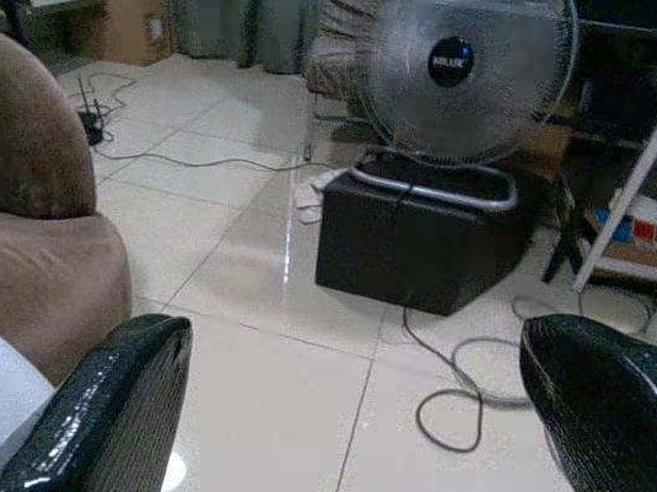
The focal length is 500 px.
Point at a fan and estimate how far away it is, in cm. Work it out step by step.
Location: (463, 79)
Edge pixels: (361, 97), (556, 107)
Size in the image = sqrt((556 - 361)**2 + (107 - 97)**2) = 195 px
Actual size ~ 42.0 cm
Distance = focal length * actual size / size in the image = 500 * 42.0 / 195 = 107.7 cm
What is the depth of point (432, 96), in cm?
106.9
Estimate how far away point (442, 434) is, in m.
1.020
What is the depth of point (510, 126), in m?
1.049
